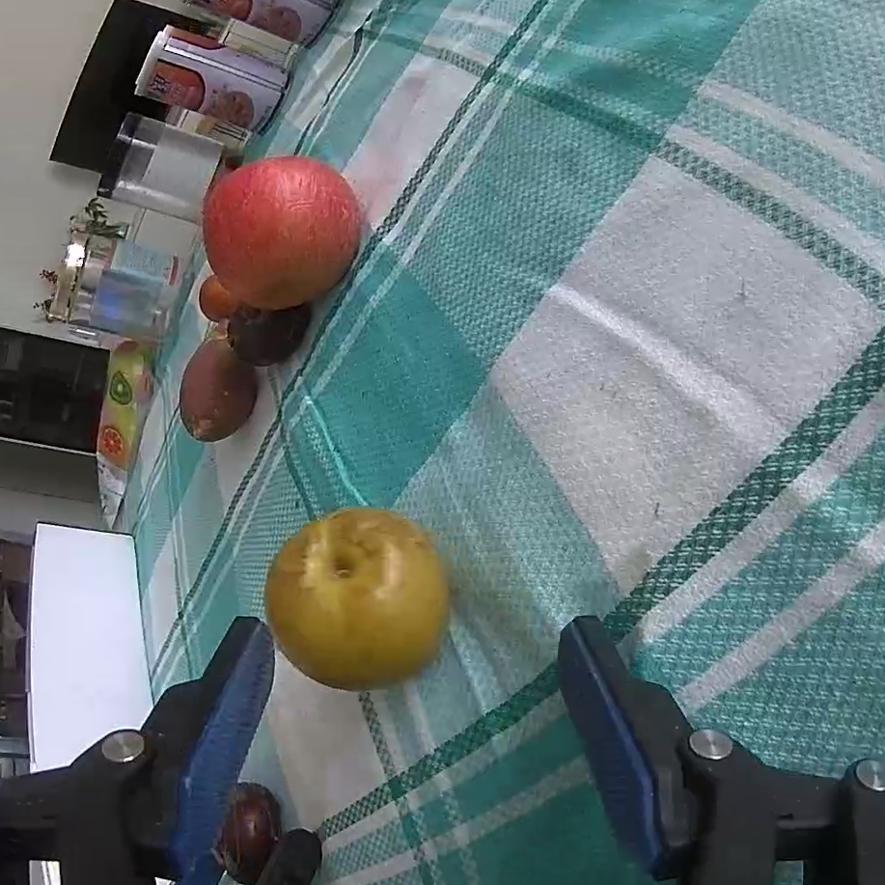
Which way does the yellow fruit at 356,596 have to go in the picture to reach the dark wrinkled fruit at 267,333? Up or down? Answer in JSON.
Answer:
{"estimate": "up"}
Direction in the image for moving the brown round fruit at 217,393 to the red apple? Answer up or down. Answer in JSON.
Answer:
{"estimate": "up"}
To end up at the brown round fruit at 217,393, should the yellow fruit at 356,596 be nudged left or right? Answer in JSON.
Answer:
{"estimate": "left"}
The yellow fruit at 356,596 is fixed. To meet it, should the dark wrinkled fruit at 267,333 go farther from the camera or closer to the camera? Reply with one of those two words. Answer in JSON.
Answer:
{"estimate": "closer"}
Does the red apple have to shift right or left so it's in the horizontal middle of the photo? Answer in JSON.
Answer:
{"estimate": "right"}
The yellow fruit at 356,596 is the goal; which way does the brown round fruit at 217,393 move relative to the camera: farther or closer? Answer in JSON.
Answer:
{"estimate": "closer"}
